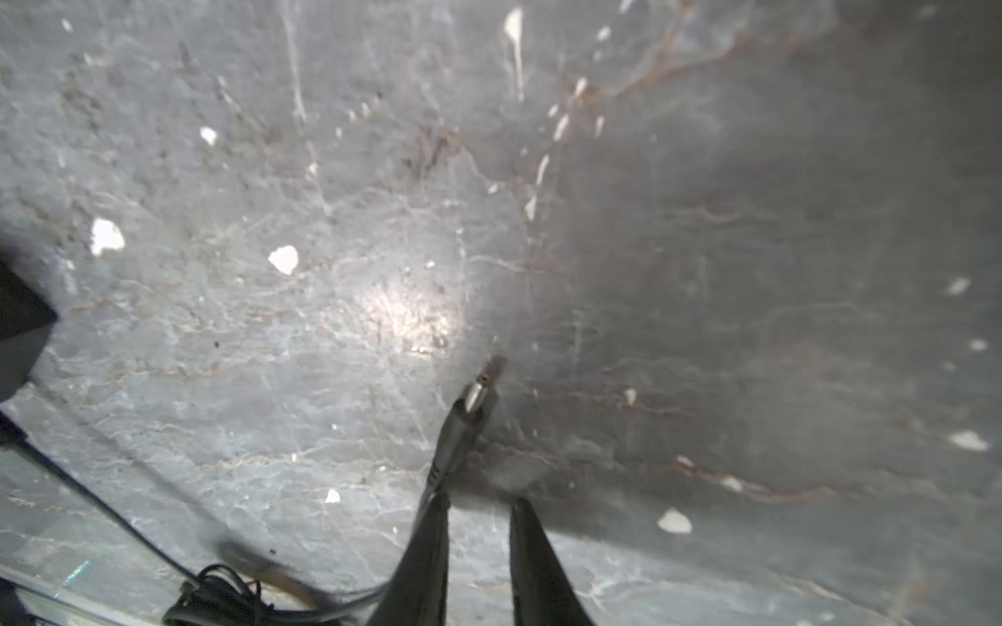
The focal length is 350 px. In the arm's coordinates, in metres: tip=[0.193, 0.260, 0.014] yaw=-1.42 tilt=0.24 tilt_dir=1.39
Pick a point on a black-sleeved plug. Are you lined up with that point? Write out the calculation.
Black-sleeved plug: at (468, 418)
Spot straight below the gripper: (481, 500)
Offset right in the image ~ -0.003 m
Offset up in the image ~ 0.027 m
Image right, in the arm's axes = (cos(yaw), sin(yaw)) = (cos(-1.42), sin(-1.42)) = (0.150, -0.989)
Image up, in the arm's axes = (-sin(yaw), cos(yaw)) = (0.989, 0.150)
Move = offset right * image right + offset up * image up = -0.003 * (0.150, -0.989) + 0.027 * (0.989, 0.150) = (0.026, 0.007) m
Goal = tip + move = (0.193, 0.260) + (0.026, 0.007) = (0.219, 0.267) m
Distance to move = sqrt(0.026**2 + 0.007**2) = 0.027 m
Lined up (within 0.02 m)? 0.027 >= 0.02, so no
